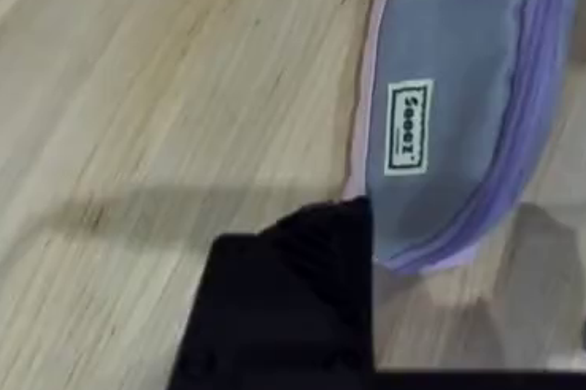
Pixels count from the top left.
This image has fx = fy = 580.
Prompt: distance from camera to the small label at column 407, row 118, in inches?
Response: Around 9.1 inches

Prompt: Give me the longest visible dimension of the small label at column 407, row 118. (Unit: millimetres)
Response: Around 39 millimetres

